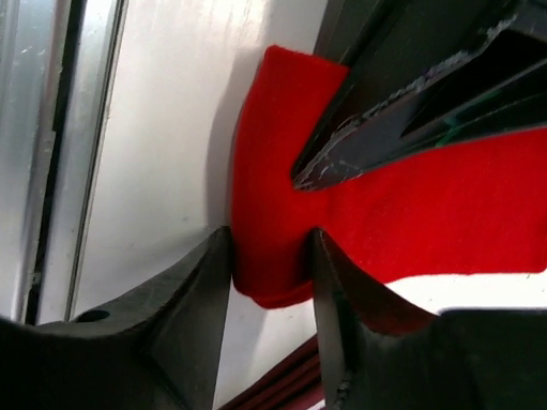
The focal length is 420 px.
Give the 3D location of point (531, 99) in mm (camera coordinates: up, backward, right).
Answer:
(31, -120, 76)

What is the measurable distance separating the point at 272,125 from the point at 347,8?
1.55 inches

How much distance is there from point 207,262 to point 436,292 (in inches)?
5.29

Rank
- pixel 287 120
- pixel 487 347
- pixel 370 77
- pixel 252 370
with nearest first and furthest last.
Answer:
pixel 487 347, pixel 370 77, pixel 287 120, pixel 252 370

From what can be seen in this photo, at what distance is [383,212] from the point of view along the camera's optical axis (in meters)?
0.169

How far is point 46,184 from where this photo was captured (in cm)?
12.8

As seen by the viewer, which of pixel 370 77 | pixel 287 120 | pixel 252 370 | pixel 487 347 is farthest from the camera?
pixel 252 370

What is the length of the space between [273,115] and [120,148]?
0.049 metres

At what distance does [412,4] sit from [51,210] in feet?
0.384

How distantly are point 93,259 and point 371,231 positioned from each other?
103 millimetres

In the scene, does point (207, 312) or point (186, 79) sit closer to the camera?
point (207, 312)

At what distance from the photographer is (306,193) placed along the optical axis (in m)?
0.142

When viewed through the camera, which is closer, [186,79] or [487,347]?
[487,347]

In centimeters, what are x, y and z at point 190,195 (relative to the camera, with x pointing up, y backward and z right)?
(0.3, -14.4, -2.8)

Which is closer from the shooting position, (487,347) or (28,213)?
(487,347)

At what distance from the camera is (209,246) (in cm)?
12.4

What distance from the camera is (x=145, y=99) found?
5.05 inches

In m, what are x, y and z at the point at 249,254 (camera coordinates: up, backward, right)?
(-0.017, -0.144, -0.008)

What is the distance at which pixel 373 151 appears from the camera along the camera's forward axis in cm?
12.4

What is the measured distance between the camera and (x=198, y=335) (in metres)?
0.095

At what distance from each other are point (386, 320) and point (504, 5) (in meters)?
0.059

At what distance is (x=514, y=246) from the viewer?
20.3 cm

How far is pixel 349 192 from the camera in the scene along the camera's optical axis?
0.511ft
